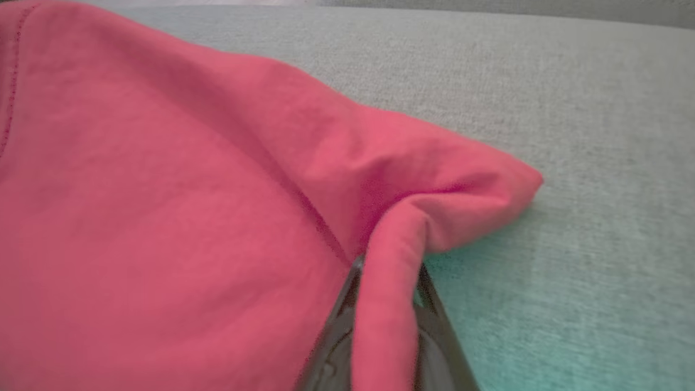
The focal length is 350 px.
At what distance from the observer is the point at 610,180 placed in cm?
11.2

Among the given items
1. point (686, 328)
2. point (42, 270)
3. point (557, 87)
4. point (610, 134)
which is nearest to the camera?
point (686, 328)

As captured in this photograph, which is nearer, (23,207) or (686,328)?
(686,328)

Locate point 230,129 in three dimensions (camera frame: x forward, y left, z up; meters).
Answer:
(0.120, 0.037, 0.021)

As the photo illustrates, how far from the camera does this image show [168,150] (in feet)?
0.398

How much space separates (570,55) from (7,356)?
24.4 cm

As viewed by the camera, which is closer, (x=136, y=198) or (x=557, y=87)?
(x=136, y=198)

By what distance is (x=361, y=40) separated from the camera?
8.36 inches

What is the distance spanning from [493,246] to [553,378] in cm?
4.0

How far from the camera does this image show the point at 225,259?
101 millimetres

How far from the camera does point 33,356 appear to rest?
9.2 centimetres

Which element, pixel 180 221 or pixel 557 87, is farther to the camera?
pixel 557 87

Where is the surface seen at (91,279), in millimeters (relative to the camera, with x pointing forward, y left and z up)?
(101, 71, -23)

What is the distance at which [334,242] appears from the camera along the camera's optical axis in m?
0.106

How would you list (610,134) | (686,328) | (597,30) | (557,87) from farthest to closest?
1. (597,30)
2. (557,87)
3. (610,134)
4. (686,328)

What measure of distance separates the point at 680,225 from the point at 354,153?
0.340 feet

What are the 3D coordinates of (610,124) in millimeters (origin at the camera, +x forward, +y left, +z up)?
(131, -104, 29)

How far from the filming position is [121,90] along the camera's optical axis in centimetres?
13.1

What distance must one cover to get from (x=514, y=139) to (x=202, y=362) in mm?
127

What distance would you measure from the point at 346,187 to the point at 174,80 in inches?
2.81

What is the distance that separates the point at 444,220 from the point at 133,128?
0.347ft

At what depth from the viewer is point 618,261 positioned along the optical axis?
9.3 centimetres

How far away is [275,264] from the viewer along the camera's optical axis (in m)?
0.100
